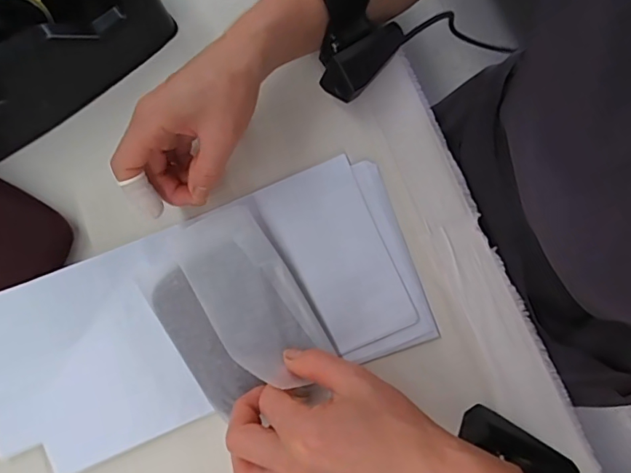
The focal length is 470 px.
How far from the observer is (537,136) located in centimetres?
28.9

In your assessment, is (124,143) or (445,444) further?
(124,143)

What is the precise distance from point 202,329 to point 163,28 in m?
0.241

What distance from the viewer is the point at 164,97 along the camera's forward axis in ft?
0.939

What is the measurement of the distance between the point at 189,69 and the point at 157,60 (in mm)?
117

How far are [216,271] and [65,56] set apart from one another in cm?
18.9

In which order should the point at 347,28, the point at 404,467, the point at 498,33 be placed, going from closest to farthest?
the point at 404,467 < the point at 347,28 < the point at 498,33

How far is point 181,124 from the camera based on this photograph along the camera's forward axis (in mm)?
294

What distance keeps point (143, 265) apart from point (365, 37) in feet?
0.769

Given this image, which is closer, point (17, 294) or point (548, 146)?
point (548, 146)

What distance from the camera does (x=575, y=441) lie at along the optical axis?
1.144 feet

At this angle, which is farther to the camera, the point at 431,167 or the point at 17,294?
the point at 431,167

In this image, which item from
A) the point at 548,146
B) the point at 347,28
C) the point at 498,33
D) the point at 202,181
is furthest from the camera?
the point at 498,33

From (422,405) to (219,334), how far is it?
161mm

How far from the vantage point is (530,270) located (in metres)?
0.410

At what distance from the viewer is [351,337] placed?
35.0 cm

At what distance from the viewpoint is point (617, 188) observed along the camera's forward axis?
25.0 cm

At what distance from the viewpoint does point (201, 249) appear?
0.321m

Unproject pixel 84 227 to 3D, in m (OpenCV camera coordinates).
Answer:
(-0.181, -0.007, 0.357)

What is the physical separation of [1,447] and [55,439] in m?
0.038

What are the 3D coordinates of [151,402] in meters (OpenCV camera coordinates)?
(-0.120, 0.121, 0.337)

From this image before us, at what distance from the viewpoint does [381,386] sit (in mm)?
277

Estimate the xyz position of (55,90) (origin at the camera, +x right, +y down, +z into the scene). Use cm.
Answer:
(-19.6, -11.0, 34.3)
